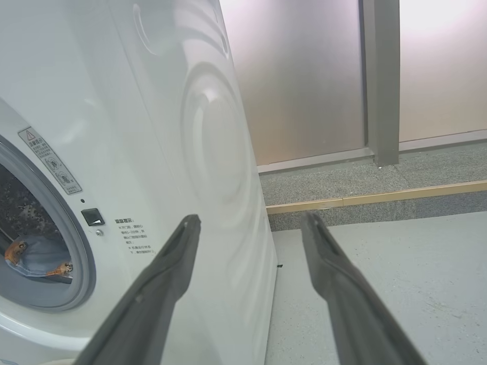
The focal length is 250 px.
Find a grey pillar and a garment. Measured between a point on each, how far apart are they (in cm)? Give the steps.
Grey pillar: at (377, 19), depth ≈ 86.7 cm
Garment: at (38, 256), depth ≈ 48.9 cm
Gap in the image plane ≈ 112.3 cm
Depth gap = 86.7 - 48.9 = 37.8 cm
Straight-line distance = √(gap in the image plane² + depth gap²) = √(112.3² + 37.8²) = 118.5 cm
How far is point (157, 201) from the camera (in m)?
0.267
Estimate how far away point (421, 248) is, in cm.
76.9
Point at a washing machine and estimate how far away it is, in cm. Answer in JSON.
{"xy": [86, 139], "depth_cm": 23.7}
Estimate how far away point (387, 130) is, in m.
1.013
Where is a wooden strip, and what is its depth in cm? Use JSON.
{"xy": [473, 187], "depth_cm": 83.2}
